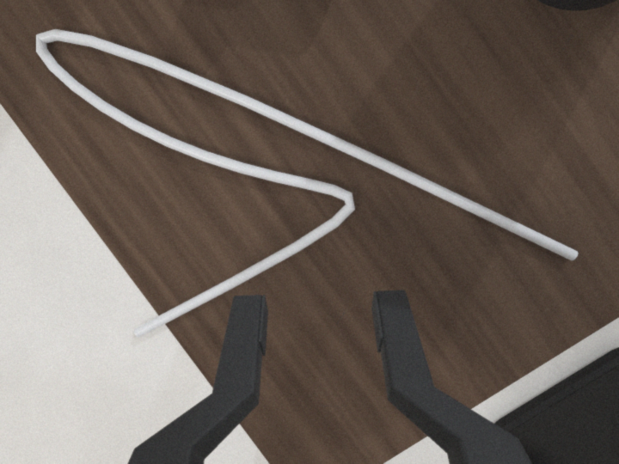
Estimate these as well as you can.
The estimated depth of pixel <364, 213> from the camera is 16.3 cm.
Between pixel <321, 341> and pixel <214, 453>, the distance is 7.1 cm.
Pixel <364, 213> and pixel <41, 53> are 14.7 cm apart.
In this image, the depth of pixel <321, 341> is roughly 17.0 cm.
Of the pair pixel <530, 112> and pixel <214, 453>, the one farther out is pixel <214, 453>.
